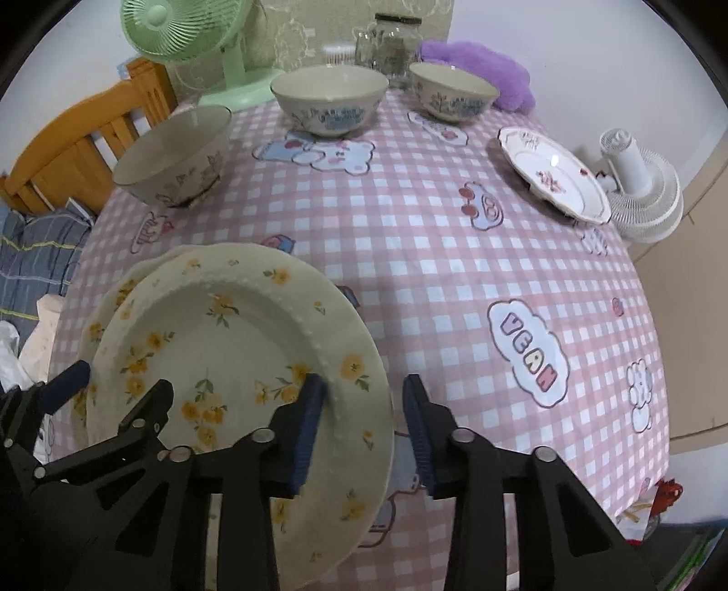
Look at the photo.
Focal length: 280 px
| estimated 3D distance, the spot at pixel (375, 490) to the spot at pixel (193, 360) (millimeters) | 127 |
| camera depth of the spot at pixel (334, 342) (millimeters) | 121 |
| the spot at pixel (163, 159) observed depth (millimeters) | 205 |
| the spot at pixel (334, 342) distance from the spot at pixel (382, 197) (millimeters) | 167 |
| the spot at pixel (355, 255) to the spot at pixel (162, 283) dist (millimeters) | 139 |
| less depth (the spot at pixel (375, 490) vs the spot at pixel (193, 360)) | spot at pixel (375, 490) |
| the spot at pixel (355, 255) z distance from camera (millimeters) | 211 |
